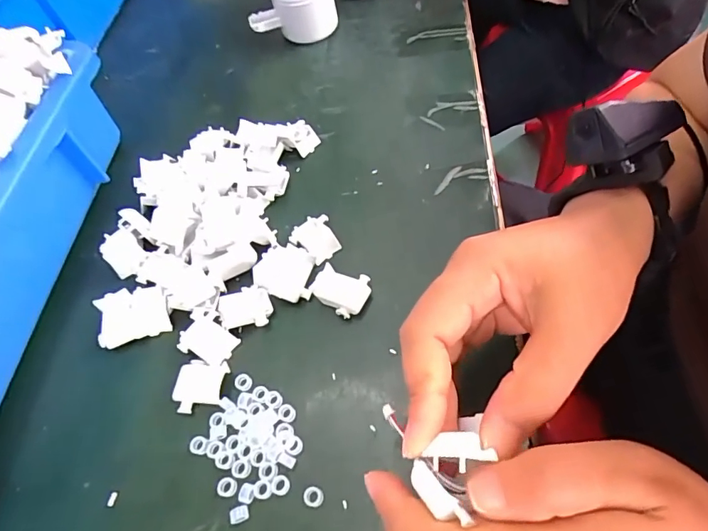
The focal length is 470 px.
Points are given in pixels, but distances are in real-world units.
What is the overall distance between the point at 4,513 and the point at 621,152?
14.49 inches

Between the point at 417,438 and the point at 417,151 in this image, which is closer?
the point at 417,438

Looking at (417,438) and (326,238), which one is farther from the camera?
(326,238)

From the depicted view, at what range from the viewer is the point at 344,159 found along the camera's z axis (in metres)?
0.372

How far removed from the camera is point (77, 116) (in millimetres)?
349

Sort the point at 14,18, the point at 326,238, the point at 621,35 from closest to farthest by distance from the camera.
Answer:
1. the point at 326,238
2. the point at 14,18
3. the point at 621,35

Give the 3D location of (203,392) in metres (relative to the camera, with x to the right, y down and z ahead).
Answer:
(-0.086, 0.073, 0.289)

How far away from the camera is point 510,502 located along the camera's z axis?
15.9 centimetres

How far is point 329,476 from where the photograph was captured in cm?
25.5

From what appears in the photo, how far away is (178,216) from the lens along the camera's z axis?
347 mm

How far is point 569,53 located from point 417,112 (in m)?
0.483

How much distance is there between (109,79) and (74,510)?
388 millimetres

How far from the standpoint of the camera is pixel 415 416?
179 millimetres

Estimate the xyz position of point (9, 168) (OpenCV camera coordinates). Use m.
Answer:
(-0.207, -0.060, 0.303)

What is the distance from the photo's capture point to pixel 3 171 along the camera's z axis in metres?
0.300

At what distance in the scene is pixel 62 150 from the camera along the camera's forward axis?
13.34 inches

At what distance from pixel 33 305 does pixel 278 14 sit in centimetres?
31.8

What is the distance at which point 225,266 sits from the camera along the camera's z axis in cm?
32.4

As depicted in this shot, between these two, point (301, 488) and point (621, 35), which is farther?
point (621, 35)

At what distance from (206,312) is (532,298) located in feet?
0.686

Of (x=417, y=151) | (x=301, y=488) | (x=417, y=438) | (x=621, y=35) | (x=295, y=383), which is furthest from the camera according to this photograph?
(x=621, y=35)

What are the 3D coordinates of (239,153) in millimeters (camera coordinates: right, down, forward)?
(-90, -91, 381)

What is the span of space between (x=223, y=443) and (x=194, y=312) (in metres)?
0.085
